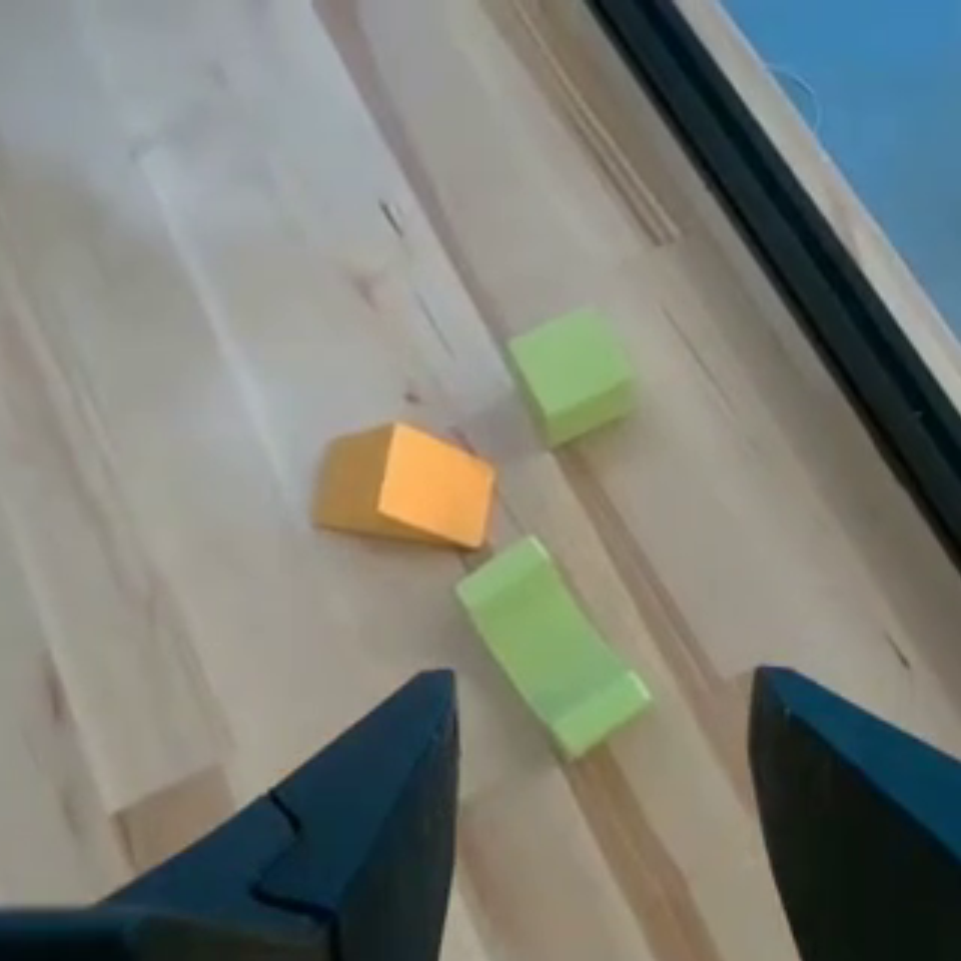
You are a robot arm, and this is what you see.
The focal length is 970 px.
The true width of the light green bar at (557,644) is 3.1 centimetres.
In camera coordinates, the orange cube at (406,485) has a depth of 30.3 centimetres.
The real width of the light green cube at (572,373) is roughly 3.4 centimetres.
Measured point to point, the light green bar at (557,644) and the orange cube at (406,485) are 6.8 centimetres apart.
The true length of the light green bar at (557,644), not its pixel size, is 6.2 centimetres.
